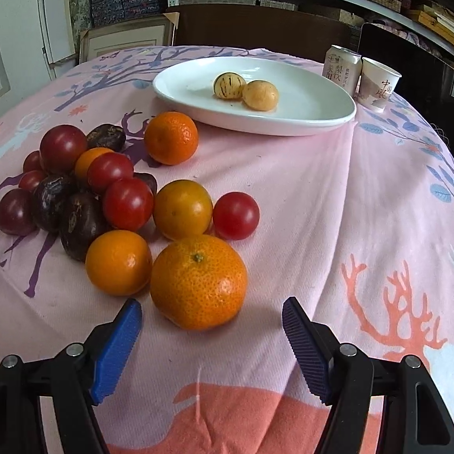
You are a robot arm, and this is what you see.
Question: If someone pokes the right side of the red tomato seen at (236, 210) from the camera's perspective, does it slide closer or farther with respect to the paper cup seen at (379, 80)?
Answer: Farther

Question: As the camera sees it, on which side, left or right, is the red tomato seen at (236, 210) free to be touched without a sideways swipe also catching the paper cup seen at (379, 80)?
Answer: Left

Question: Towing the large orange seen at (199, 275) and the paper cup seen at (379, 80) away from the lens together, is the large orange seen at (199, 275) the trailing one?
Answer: Yes

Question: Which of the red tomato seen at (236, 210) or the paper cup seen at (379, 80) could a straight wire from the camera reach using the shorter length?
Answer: The red tomato

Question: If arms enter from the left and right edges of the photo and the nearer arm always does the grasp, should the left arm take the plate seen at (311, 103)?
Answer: No

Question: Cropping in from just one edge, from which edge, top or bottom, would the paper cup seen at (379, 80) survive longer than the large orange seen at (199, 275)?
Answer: Bottom

